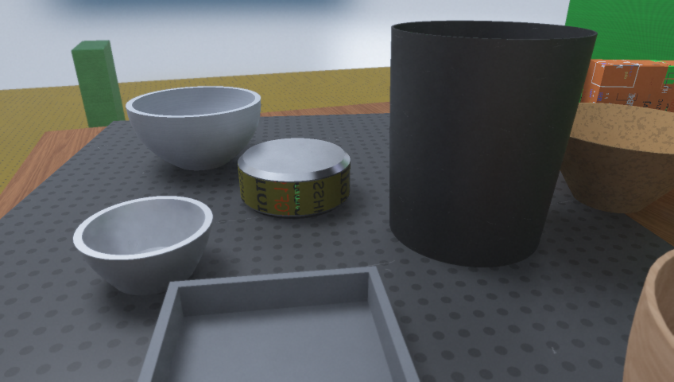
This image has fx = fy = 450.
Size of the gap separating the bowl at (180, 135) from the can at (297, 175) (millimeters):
24mm
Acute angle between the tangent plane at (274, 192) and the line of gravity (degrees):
0 degrees
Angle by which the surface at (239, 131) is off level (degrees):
74 degrees
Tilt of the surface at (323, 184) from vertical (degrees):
0 degrees
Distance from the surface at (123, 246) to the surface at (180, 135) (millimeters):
117mm
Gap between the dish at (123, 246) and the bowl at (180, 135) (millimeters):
89mm
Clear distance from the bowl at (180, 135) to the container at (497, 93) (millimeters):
136mm
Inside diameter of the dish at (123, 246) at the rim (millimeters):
64mm
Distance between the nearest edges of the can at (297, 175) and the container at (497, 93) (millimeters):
34mm
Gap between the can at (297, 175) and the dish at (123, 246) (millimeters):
48mm
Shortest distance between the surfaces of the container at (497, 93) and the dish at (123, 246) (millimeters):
113mm
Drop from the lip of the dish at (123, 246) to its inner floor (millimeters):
28mm
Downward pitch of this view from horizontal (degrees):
25 degrees
